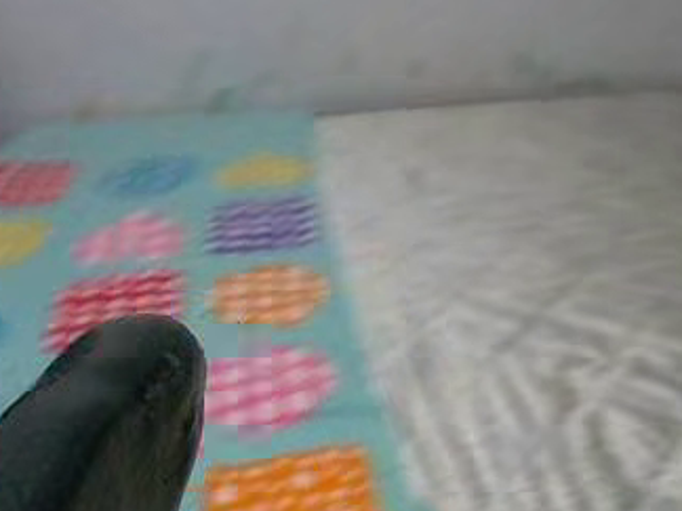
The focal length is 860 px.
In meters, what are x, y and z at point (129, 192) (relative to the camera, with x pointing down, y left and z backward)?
(-0.077, 0.263, -1.114)

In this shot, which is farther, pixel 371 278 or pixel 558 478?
pixel 371 278

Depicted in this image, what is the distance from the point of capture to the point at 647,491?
603mm

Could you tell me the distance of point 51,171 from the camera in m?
1.17

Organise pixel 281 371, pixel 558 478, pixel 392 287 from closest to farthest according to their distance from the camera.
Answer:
pixel 558 478 → pixel 281 371 → pixel 392 287

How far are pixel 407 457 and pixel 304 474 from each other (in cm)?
8.1

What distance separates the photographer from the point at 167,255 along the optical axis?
0.97 metres

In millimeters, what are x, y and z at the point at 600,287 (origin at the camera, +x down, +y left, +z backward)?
(33, -268, -865)

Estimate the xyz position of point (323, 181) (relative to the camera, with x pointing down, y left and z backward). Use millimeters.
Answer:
(-95, 21, -1139)

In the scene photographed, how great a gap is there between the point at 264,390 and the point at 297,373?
0.04 meters

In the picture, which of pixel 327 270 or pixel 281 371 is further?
pixel 327 270

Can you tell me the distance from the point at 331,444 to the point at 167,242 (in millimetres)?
403

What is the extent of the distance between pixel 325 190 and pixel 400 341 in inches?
14.21

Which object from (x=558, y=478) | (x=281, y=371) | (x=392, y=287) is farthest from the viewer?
(x=392, y=287)

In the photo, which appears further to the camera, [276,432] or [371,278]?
[371,278]

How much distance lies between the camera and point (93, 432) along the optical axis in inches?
2.92

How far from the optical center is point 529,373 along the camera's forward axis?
74.1cm

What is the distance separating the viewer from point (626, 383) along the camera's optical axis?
28.29 inches

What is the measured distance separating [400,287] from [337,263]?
85 mm

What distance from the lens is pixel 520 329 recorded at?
2.647 feet

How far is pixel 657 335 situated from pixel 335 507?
1.190ft

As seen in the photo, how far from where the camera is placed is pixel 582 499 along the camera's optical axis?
60.2cm

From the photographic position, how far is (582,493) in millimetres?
607
